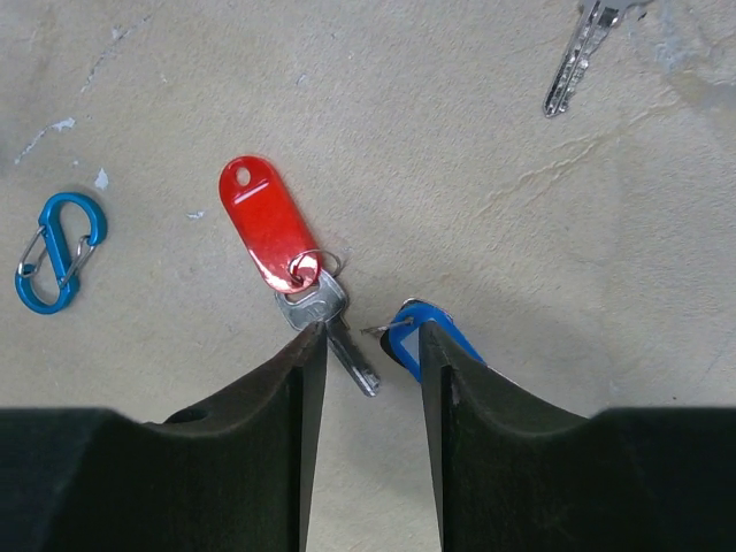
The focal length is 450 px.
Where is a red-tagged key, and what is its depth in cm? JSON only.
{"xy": [261, 209], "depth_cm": 15.0}
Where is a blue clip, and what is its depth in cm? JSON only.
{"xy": [67, 267], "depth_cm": 16.7}
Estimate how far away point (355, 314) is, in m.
0.16
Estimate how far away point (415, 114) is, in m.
0.14
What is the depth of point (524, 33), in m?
0.13
